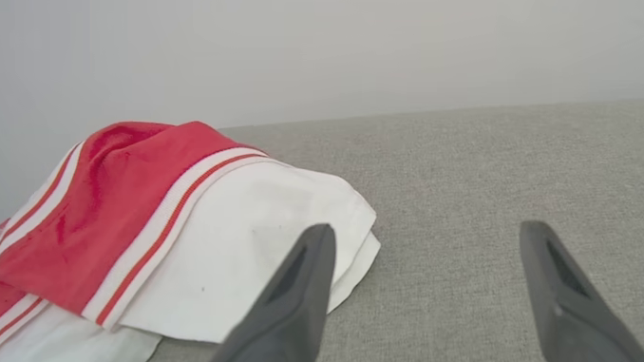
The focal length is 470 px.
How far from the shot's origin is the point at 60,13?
0.611 metres

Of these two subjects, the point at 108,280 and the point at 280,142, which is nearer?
the point at 108,280

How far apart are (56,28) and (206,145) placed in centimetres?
44.7

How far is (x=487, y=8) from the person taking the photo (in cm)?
53.2

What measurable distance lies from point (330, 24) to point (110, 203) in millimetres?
372

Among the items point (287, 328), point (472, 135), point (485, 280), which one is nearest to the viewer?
point (287, 328)

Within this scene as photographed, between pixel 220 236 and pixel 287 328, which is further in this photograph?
pixel 220 236

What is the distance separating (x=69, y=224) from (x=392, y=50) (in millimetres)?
412

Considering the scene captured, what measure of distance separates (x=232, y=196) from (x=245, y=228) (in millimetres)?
20

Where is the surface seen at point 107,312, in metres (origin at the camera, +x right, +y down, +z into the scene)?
(-0.097, 0.061, 0.246)

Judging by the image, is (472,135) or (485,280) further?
(472,135)

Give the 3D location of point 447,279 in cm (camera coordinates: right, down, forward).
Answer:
(6.7, 5.4, 24.7)

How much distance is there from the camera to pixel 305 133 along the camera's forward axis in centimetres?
43.3

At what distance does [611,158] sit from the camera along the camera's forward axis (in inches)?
11.68

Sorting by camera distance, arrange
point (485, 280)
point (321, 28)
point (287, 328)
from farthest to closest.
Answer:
point (321, 28)
point (485, 280)
point (287, 328)

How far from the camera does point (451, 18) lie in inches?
21.45

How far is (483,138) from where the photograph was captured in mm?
356

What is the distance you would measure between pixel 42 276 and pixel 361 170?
0.641 feet

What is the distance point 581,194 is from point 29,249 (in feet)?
1.017

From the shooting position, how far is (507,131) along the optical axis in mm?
355

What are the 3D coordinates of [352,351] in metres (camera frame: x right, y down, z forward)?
(0.015, 0.081, 0.229)

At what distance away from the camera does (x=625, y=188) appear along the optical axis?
0.268 m

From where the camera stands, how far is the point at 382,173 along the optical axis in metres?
0.345
